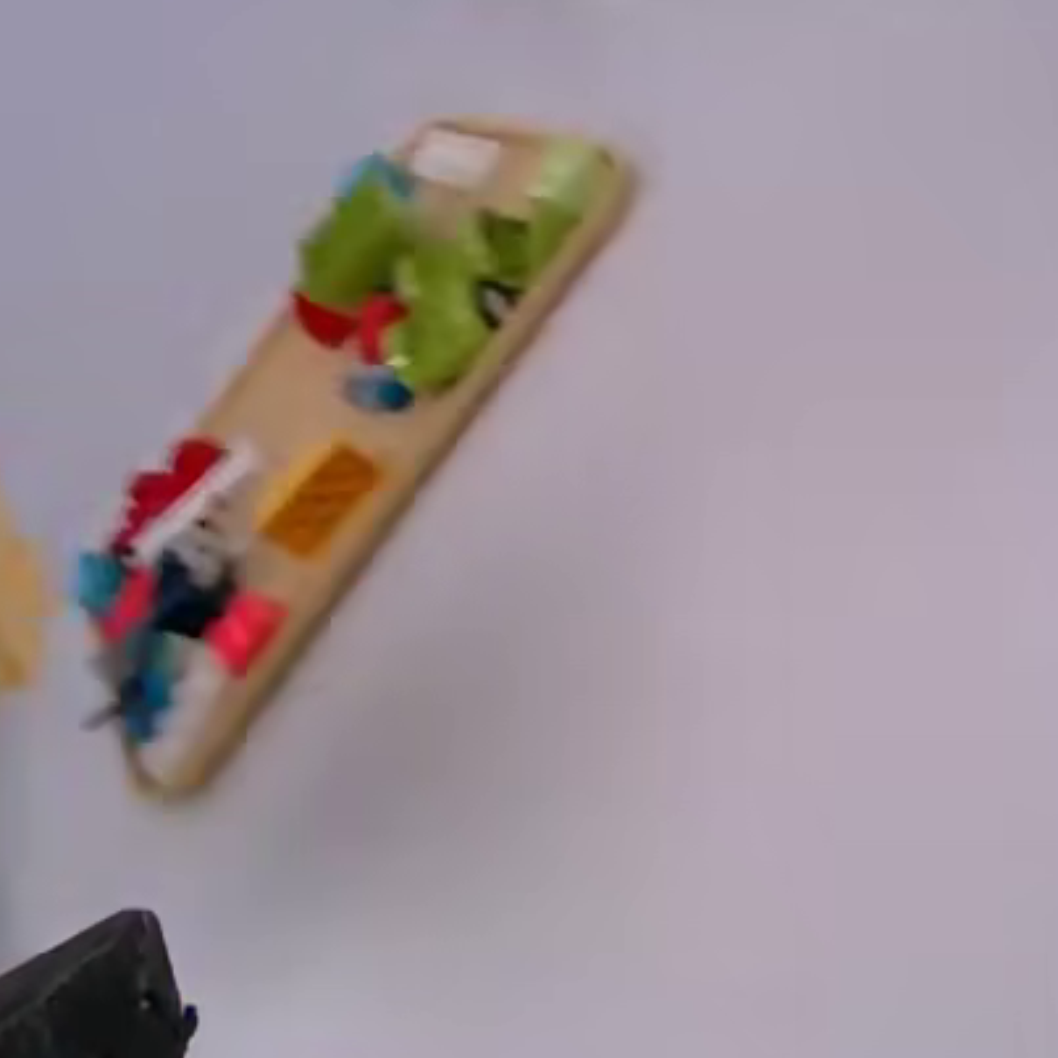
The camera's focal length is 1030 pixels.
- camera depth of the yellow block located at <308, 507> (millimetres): 483
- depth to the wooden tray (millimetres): 612
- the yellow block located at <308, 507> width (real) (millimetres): 31
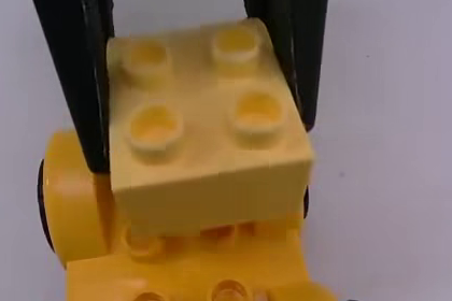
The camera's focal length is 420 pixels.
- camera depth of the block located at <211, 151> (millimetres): 71
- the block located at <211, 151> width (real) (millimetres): 33
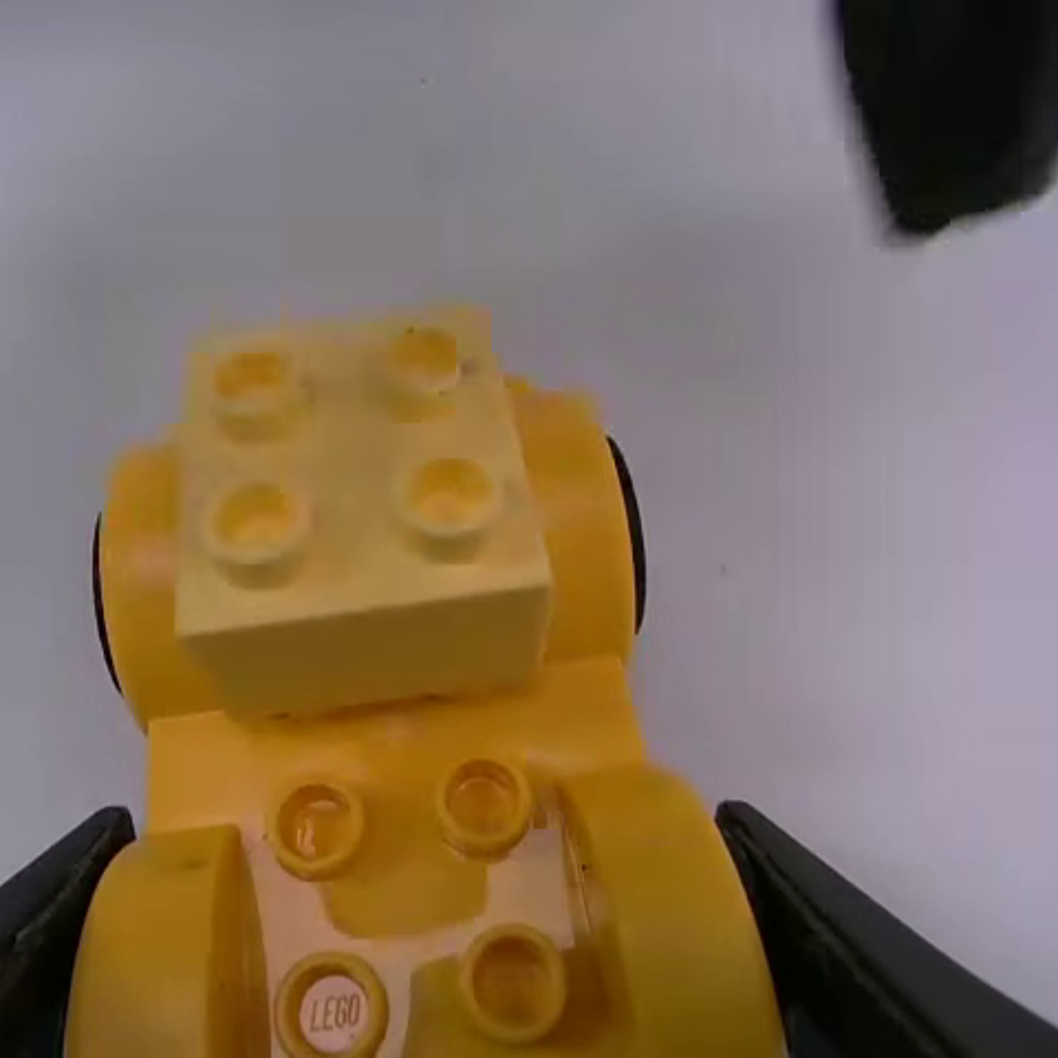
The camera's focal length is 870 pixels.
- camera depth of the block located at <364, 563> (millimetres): 78
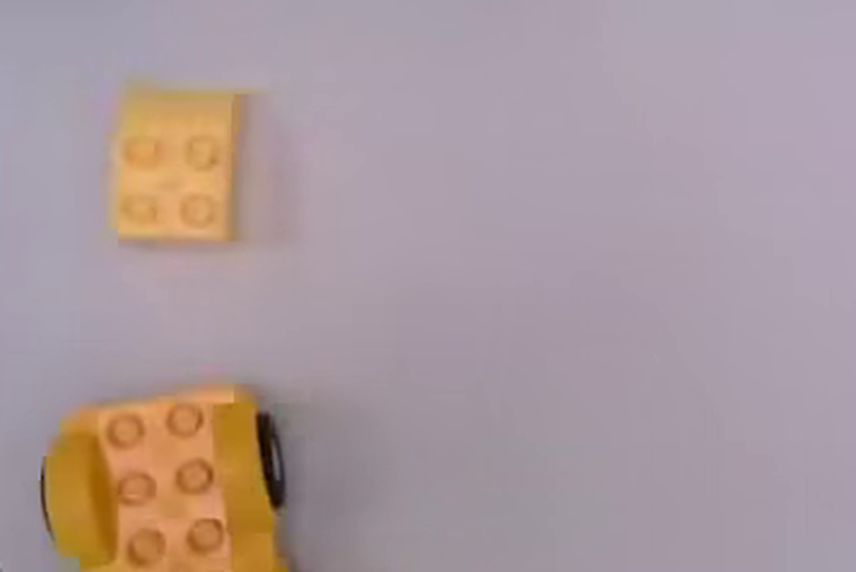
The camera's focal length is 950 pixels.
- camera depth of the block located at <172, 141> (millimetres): 263
